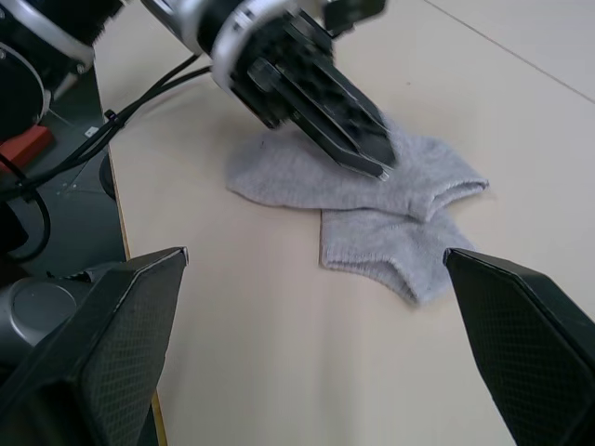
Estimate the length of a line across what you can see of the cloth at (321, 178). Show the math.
Physical size ≈ 17.5 cm
Edges: (243, 145), (464, 238)
Apparent size = √((464 − 243)² + (238 − 145)²) = 240 px
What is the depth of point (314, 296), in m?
0.210
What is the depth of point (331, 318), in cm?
20.1
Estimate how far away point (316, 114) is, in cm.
19.4
